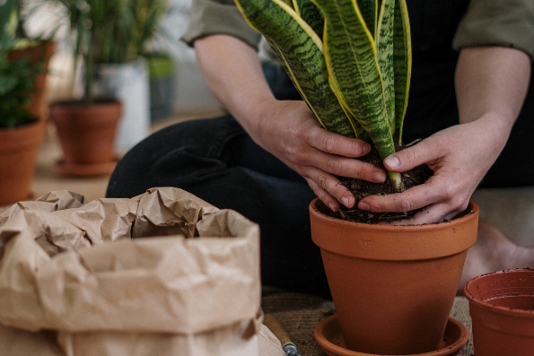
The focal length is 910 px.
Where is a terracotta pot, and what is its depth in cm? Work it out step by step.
Position in the image: (392, 278)
Opposite edges: (326, 271), (457, 287)
Size in pixels = sqrt((457 - 326)^2 + (287 - 271)^2) = 132 px
Actual size: about 13.3 cm
Depth = focal length * actual size / size in pixels = 910 * 13.3 / 132 = 91.7 cm
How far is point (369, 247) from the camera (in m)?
0.894
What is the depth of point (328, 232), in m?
0.918
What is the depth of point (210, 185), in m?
1.145
